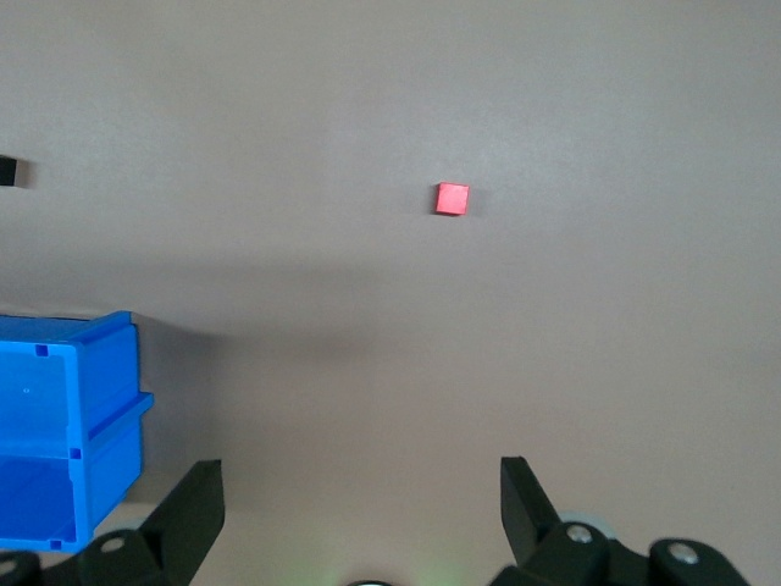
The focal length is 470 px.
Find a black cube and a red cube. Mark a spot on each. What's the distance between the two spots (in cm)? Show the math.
Black cube: at (6, 171), depth ≈ 58.8 cm
Red cube: at (452, 197), depth ≈ 56.4 cm
Offset across the image ≈ 55.7 cm
Depth offset = 58.8 - 56.4 = 2.4 cm
Total distance = √(offset across the image² + depth offset²) = √(55.7² + 2.4²) = 55.8 cm
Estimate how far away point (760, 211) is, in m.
0.583
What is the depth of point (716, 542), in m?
0.669
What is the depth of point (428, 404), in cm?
64.4
